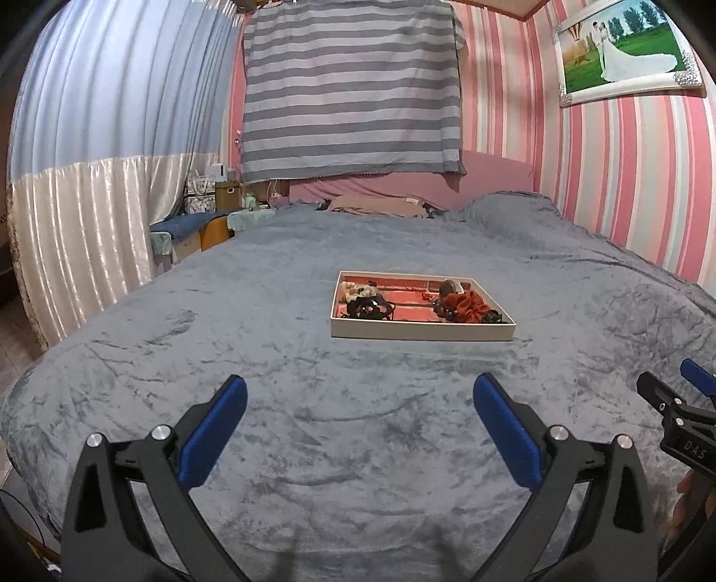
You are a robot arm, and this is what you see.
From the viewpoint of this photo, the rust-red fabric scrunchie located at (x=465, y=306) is 19.2 inches away.
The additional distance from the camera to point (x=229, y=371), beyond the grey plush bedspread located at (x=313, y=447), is 3.7 inches.
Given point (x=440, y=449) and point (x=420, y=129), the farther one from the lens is point (x=420, y=129).
